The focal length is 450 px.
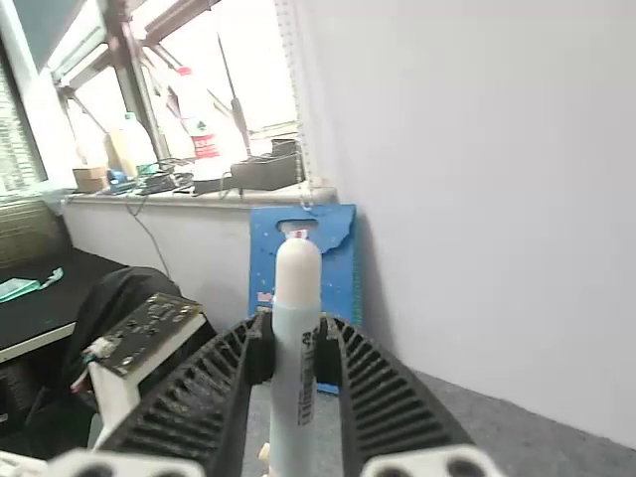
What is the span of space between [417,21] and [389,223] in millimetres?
246

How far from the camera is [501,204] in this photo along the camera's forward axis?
48.8cm

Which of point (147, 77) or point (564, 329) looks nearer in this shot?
point (564, 329)

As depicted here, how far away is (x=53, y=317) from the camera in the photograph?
1.23m

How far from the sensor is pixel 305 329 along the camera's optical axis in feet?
0.39

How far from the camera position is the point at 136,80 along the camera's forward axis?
130.5 centimetres

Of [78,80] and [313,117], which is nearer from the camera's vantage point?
[313,117]

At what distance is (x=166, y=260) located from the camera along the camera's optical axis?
1.14m

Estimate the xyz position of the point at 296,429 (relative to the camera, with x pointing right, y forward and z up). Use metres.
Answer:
(-0.004, 0.126, -0.054)

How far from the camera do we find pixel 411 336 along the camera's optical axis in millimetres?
631

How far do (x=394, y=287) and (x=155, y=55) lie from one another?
98.0 cm

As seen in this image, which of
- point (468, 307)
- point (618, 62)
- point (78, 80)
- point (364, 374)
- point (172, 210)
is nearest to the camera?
point (364, 374)

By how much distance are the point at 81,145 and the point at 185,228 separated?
45.20 inches

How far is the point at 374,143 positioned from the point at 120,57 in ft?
3.29

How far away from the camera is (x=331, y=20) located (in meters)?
0.57

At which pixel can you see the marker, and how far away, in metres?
[295, 328], 0.120 metres

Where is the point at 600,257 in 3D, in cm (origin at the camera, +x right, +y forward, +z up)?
(27.5, 43.2, -2.2)

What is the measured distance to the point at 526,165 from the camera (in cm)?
45.7
